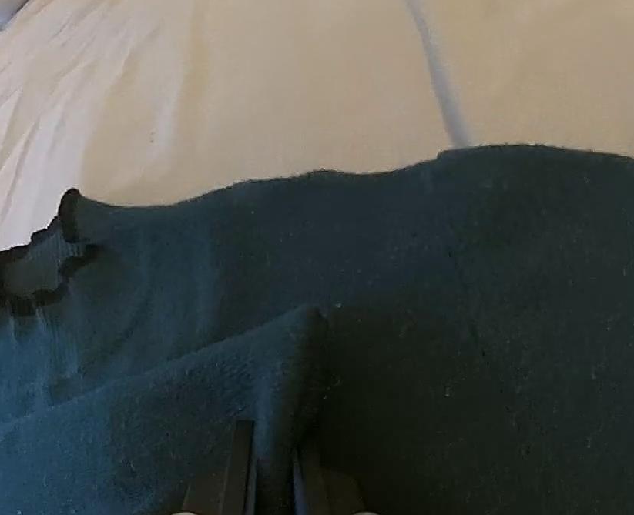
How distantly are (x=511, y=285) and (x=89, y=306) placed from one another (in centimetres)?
17.6

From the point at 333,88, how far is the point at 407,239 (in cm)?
9.2

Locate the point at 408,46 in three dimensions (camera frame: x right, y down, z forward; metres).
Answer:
(0.041, -0.092, 0.190)

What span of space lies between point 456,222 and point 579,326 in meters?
0.05

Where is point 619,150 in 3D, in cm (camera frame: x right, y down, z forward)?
(9.5, -3.6, 12.5)

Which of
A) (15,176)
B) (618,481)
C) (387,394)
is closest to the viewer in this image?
(618,481)

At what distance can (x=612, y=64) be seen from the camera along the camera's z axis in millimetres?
136

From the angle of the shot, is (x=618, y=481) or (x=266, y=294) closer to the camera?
(x=618, y=481)

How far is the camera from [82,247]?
0.22 meters

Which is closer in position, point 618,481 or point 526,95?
point 618,481

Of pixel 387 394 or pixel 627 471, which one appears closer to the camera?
pixel 627 471

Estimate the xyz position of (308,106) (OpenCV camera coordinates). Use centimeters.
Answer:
(-0.3, -6.7, 20.4)

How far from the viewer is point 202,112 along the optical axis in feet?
0.80

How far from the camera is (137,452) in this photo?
14.2 centimetres

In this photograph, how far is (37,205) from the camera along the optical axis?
1.009 feet

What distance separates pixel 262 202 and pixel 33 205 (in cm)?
23.3

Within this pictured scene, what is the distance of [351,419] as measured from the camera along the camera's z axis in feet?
0.41

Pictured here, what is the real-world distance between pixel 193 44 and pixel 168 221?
0.16 metres

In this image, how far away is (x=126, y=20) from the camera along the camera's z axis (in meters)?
0.38

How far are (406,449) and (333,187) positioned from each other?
91mm

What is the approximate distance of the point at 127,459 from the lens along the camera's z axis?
14.2 centimetres

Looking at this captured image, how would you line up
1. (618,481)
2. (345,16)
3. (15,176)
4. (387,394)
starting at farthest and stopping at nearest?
(15,176) → (345,16) → (387,394) → (618,481)

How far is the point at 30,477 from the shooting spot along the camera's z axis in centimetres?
16.2
